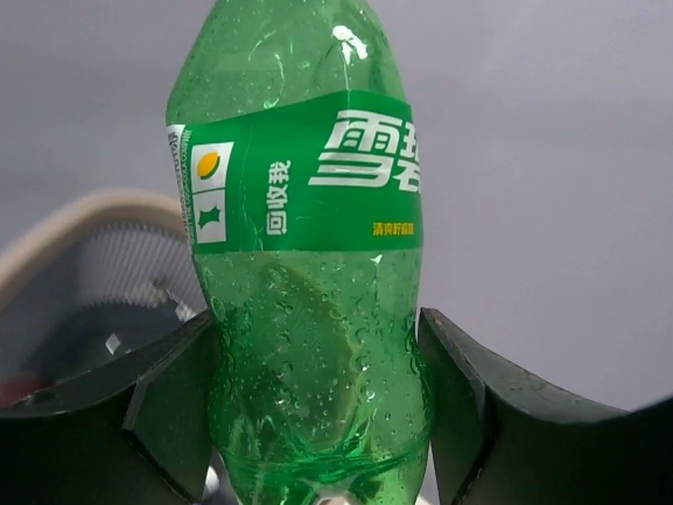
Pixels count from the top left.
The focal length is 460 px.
Query: Estimate depth: pixel column 441, row 51. (Unit: m) Leave out the unit.
Result: 0.52
Query: Judging from the image, how far is pixel column 441, row 51 from pixel column 510, row 434 (m)? Leave out the unit.
Result: 0.54
Query: is the camera less than 0.53 meters away from pixel column 72, row 262
Result: Yes.
Query: Are the camera and pixel column 222, row 278 separated by more than 0.2 meters?
Result: No.
Query: How far is pixel column 72, row 262 from pixel column 644, row 53 (m)? Leave out the unit.
Result: 0.57
